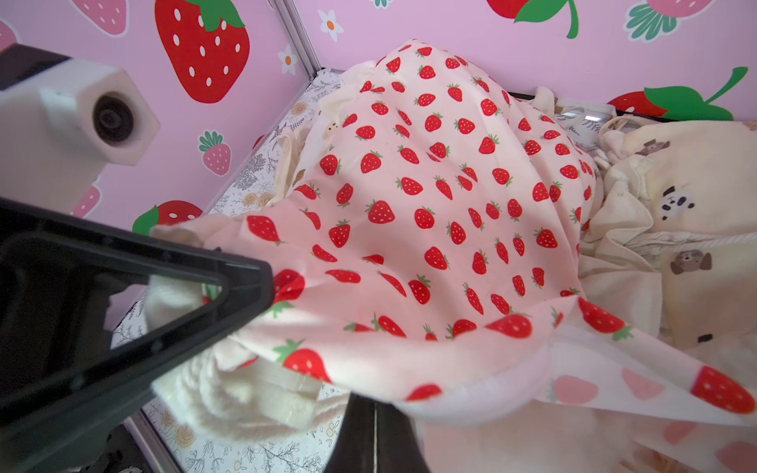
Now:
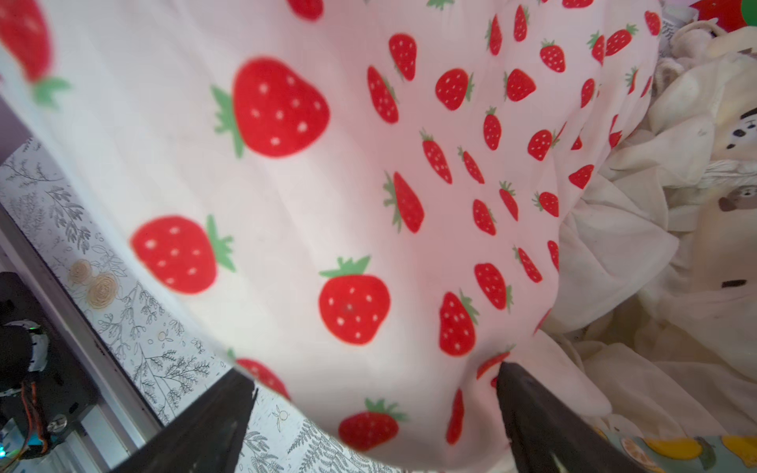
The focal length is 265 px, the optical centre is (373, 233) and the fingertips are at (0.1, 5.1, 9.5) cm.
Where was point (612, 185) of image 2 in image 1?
[592, 258]
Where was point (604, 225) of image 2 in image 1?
[601, 291]
